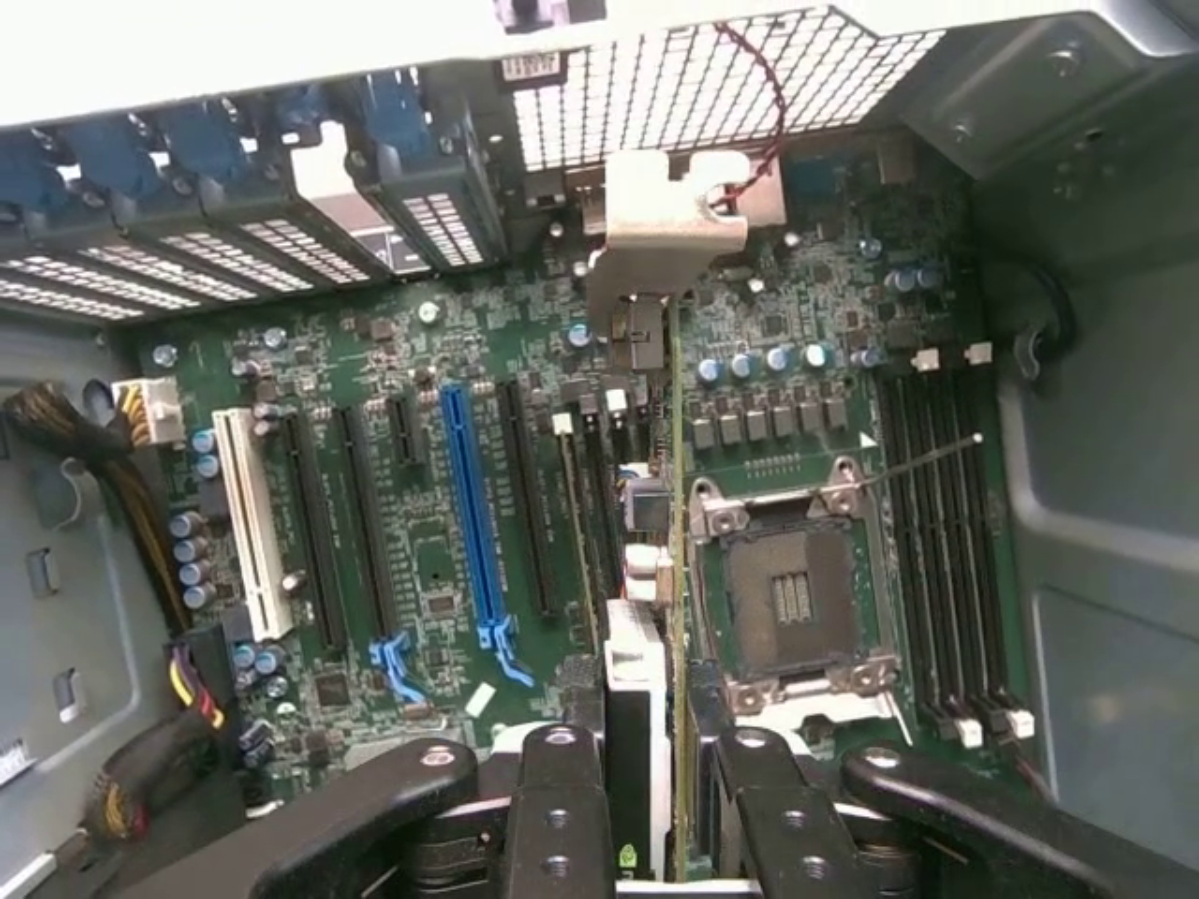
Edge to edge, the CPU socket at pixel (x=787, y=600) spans 4.8 centimetres.
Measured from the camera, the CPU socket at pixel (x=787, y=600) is 28.8 centimetres away.
